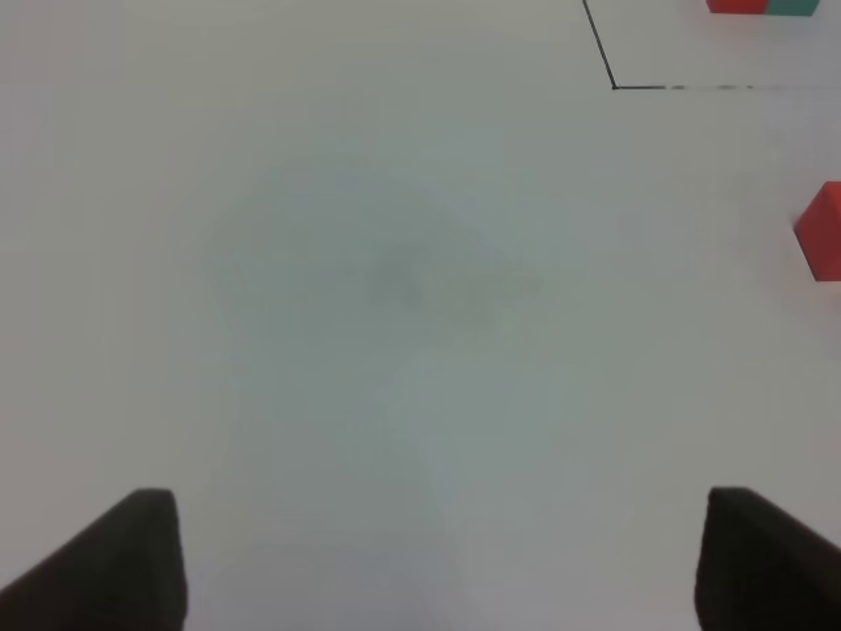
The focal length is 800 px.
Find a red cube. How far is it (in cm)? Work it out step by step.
Pixel: (821, 230)
Edge pixels: (817, 192), (817, 280)
Size in pixels = 280 - 192 = 88 px
True size: about 4.8 cm
Distance = focal length * true size / size in pixels = 800 * 4.8 / 88 = 43.6 cm
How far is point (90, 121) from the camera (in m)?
0.48
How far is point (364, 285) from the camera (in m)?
0.42
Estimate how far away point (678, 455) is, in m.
0.38
